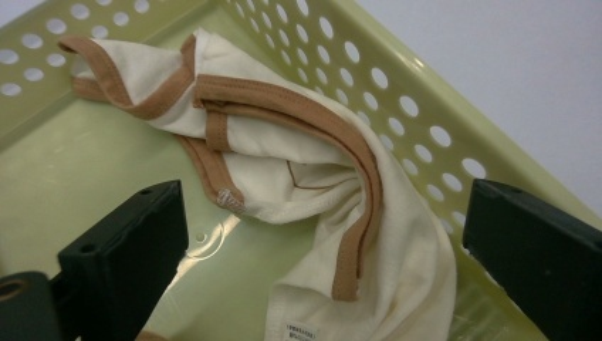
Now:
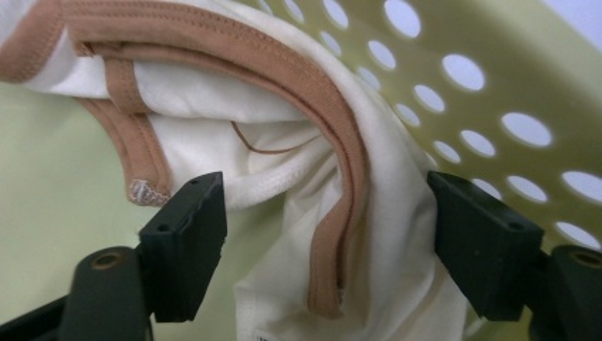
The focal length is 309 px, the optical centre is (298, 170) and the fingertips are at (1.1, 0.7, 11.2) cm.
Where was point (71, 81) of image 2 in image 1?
[178, 123]
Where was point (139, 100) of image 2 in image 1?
[225, 140]
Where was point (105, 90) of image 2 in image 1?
[203, 131]
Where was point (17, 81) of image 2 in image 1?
[147, 118]
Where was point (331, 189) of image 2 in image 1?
[355, 211]
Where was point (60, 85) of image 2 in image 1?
[170, 125]
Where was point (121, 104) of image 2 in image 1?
[211, 142]
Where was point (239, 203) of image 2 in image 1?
[283, 218]
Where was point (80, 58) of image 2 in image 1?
[190, 109]
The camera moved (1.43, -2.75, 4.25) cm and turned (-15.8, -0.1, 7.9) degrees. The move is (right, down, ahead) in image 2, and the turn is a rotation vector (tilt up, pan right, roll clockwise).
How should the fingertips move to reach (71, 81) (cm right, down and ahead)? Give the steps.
Same point in image 1: (178, 123)
Lens distortion: small
Without the rotation = (178, 123) rotated by (15.8, 0.1, -7.9) degrees = (157, 49)
Shift in x = 157 - 71 = 86 px
Pixels from centre = 157 - 298 = -141 px
Depth = (focal length * move right - pixels from centre * move ahead) / shift = (309 * 1.43 - (-141) * 4.25) / 86 = (441.87 - (-599.25)) / 86 = 1041.12 / 86 = 12.1 cm
Right of the camera = (x - centre x) * depth / focal length = (71 - 298) * 12.1 / 309 = -8.9 cm
Down from the camera = (y - centre y) * depth / focal length = (81 - 170) * 12.1 / 309 = -3.5 cm
From the fingertips = (right, down, depth) - fingertips = (-8.9, -3.5, 12.1) - (1.1, 0.7, 11.2) = (-10.0, -4.2, 0.9) cm
Between the fingers? no
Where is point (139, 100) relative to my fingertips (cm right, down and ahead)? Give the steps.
Same point in image 1: (225, 140)
Lens distortion: small
Without the rotation = (225, 140) rotated by (15.8, 0.1, -7.9) degrees = (211, 61)
Shift in x = 211 - 139 = 72 px
Pixels from centre = 211 - 298 = -87 px
Depth = (focal length * move right - pixels from centre * move ahead) / shift = (309 * 1.43 - (-87) * 4.25) / 72 = (441.87 - (-369.75)) / 72 = 811.62 / 72 = 11.3 cm
Right of the camera = (x - centre x) * depth / focal length = (139 - 298) * 11.3 / 309 = -5.8 cm
Down from the camera = (y - centre y) * depth / focal length = (100 - 170) * 11.3 / 309 = -2.6 cm
From the fingertips = (right, down, depth) - fingertips = (-5.8, -2.6, 11.3) - (1.1, 0.7, 11.2) = (-6.9, -3.3, 0.1) cm
Between the fingers? no
